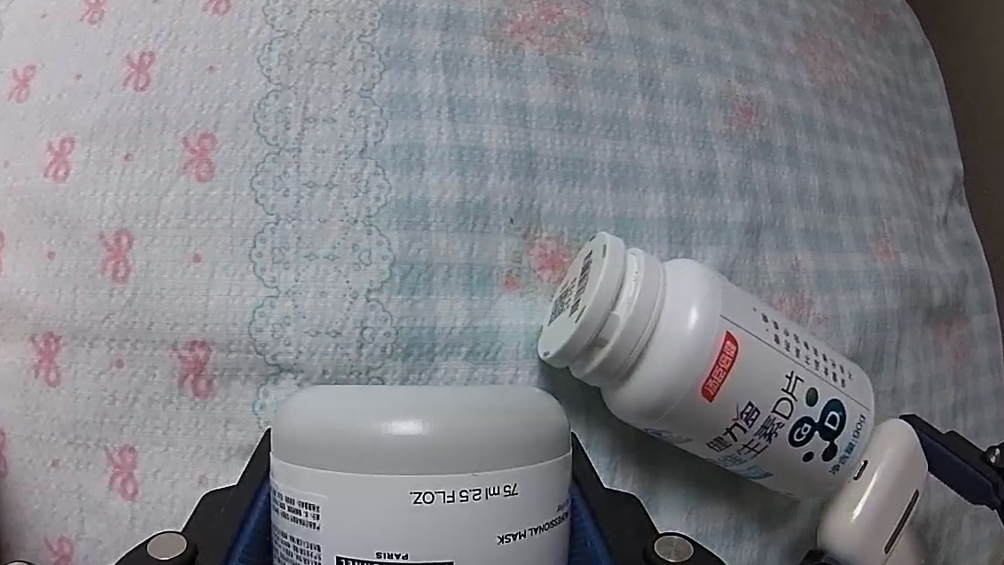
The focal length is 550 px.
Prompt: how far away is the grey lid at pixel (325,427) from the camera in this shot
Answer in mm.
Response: 85 mm

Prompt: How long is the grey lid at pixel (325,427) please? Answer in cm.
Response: 5.2 cm

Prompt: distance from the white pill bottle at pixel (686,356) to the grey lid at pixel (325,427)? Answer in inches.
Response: 3.3 in

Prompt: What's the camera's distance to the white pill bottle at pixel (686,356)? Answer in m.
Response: 0.117 m

